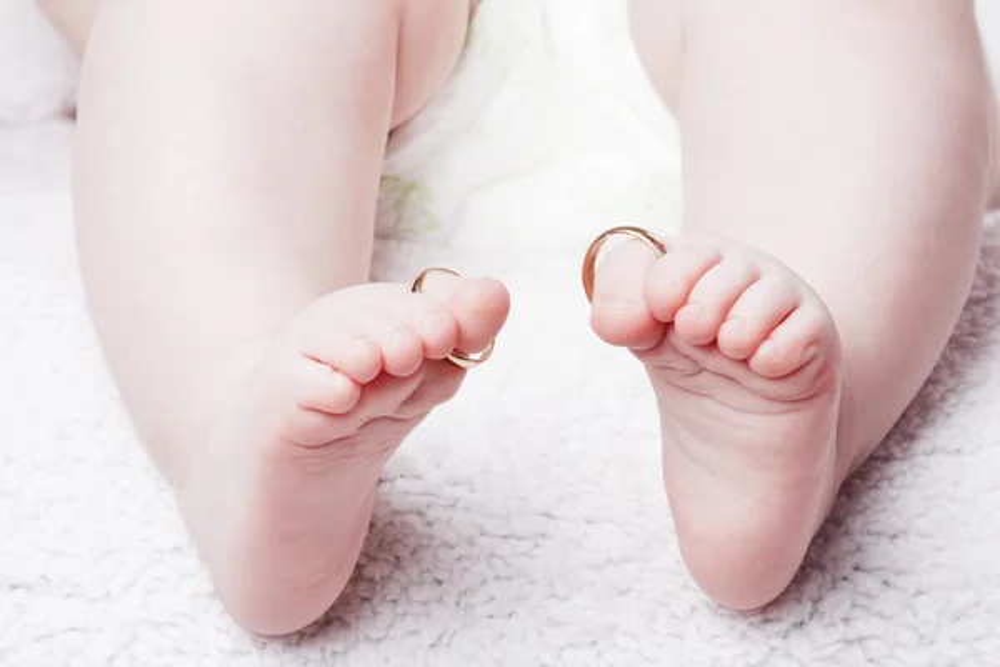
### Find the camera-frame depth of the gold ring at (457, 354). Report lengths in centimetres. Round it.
I'd say 39 cm.

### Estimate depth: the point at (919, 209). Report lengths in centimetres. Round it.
I'd estimate 45 cm.

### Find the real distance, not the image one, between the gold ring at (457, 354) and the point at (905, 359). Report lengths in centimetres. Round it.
I'd say 12 cm.

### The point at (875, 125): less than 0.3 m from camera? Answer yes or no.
no

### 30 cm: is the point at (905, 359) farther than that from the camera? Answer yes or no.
yes

